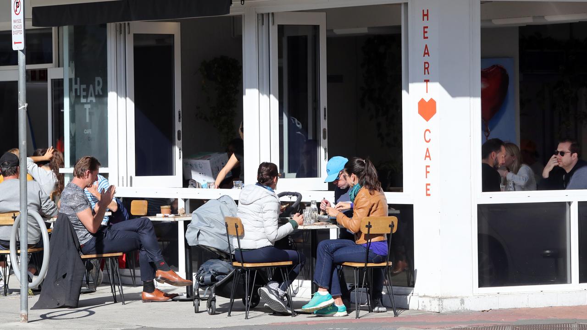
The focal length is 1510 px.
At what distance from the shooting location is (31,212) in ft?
42.3

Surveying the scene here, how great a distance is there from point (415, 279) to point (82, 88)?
220 inches

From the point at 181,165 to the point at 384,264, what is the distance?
217 inches

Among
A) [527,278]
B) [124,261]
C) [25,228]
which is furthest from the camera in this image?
[124,261]

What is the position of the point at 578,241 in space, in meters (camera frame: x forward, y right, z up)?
(14.23, 2.68, -0.72)

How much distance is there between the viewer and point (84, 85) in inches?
697

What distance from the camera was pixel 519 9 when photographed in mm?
16172

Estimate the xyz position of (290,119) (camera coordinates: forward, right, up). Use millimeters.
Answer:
(16125, -32, 482)

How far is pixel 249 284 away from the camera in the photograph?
45.0 feet

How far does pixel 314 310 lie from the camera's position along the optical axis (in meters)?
13.1

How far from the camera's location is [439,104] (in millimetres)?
13562

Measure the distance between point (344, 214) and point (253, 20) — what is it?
329cm

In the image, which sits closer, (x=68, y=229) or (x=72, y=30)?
(x=68, y=229)

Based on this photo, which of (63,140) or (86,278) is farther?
(63,140)

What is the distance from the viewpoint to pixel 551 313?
43.8ft

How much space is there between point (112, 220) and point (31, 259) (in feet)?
5.47

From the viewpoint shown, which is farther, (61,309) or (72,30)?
(72,30)

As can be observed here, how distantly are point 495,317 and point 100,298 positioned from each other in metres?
4.52

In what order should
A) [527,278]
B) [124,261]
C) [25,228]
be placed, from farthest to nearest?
[124,261] > [527,278] > [25,228]

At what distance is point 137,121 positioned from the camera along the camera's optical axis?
1750 cm

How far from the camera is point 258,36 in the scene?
15.8m

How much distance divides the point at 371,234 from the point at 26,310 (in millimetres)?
2966

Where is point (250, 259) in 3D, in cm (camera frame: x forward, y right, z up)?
(1289, -37, -80)
